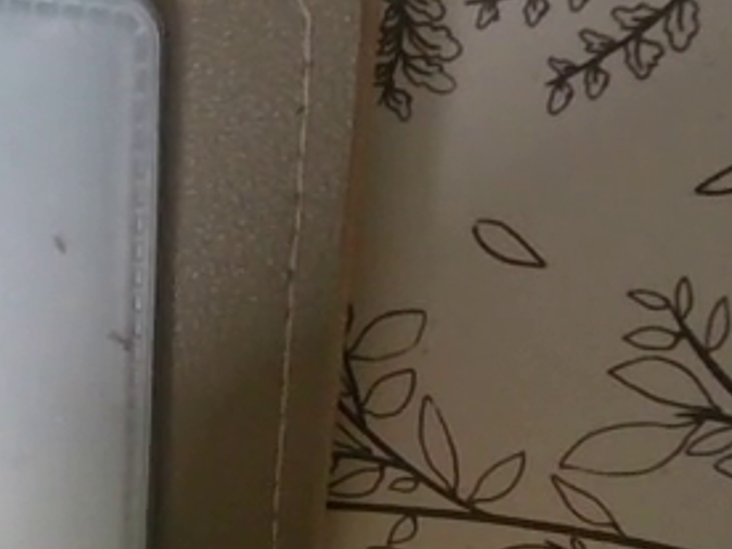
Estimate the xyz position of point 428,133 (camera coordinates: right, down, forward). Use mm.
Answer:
(4, -10, 78)

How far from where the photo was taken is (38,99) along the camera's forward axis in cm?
7.6

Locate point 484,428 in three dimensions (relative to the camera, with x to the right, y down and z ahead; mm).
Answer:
(9, 12, 83)

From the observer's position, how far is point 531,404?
0.082 m

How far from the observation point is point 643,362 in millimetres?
79

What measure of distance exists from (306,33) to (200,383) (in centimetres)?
2.8

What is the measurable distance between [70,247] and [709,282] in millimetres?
47

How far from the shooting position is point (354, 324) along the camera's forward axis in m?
0.083

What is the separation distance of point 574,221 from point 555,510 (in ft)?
0.076

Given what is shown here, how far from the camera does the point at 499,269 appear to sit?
0.079 meters

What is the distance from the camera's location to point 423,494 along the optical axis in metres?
0.085

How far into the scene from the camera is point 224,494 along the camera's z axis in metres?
0.085

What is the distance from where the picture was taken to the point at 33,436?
0.279 ft

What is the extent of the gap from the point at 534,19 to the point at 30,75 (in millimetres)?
37

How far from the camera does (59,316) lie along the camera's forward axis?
0.267 ft

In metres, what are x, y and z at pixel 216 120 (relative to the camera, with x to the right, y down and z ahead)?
(-0.011, -0.011, 0.076)
